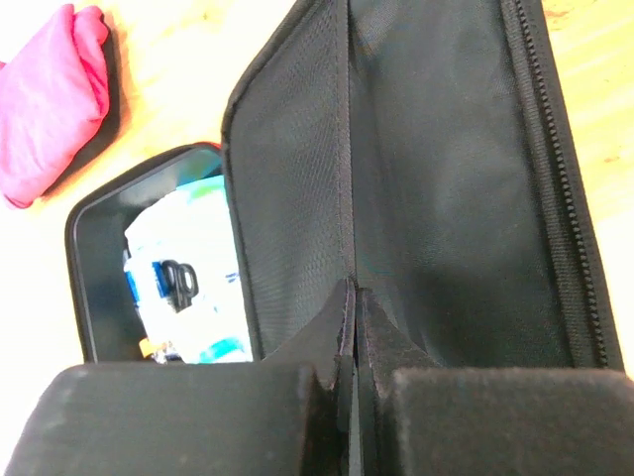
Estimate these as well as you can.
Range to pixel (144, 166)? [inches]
13.8 inches, roughly.
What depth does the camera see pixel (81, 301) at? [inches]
Approximately 16.6 inches.
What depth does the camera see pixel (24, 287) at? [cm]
66.6 centimetres or so.
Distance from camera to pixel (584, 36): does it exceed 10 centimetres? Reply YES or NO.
YES.
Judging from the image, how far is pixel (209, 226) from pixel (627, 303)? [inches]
About 13.0 inches, straight-line.
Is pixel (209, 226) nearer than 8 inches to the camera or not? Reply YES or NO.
NO.
